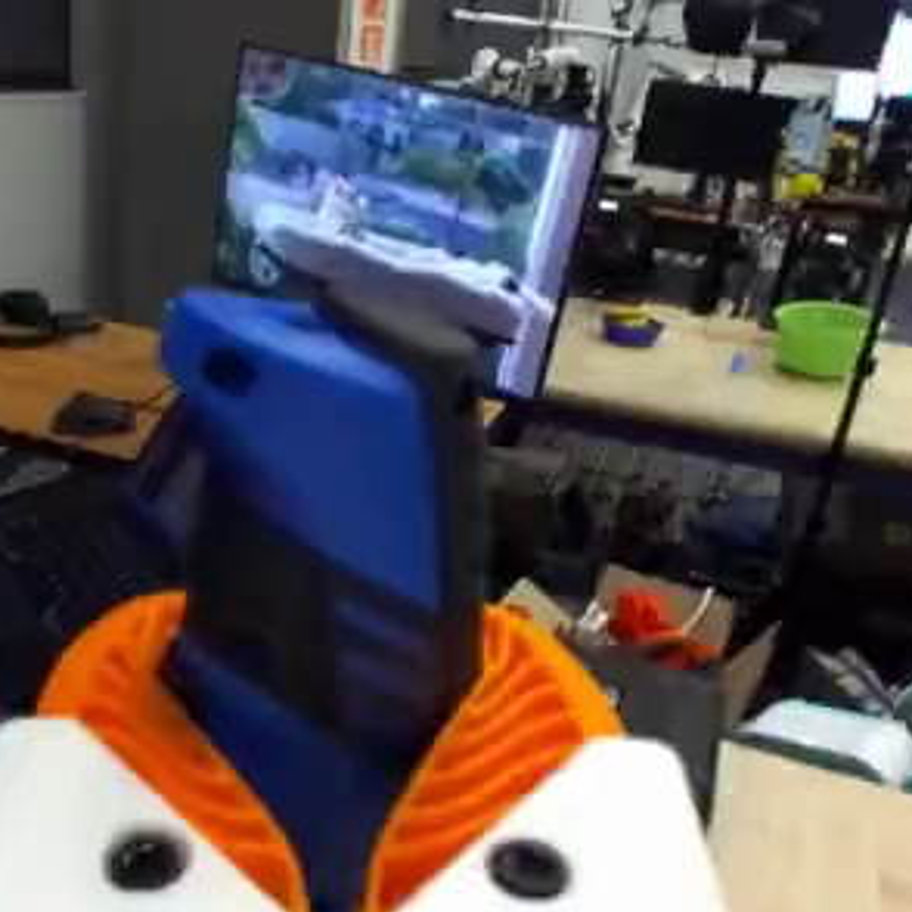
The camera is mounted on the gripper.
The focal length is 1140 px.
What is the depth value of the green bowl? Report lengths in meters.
2.44
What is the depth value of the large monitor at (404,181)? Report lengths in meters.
1.60
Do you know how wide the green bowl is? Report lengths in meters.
0.17
